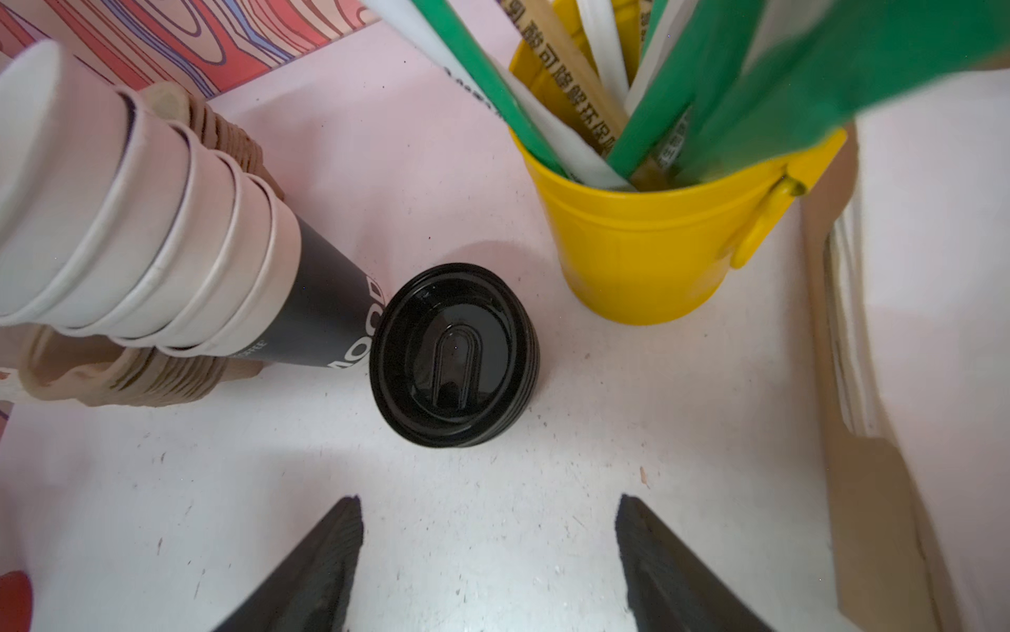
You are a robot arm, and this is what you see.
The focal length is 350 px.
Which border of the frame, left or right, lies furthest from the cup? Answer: Right
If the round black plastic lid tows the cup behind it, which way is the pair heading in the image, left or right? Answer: Right
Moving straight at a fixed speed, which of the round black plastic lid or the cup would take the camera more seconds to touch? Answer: The round black plastic lid
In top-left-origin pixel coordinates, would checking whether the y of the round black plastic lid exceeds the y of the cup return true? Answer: Yes
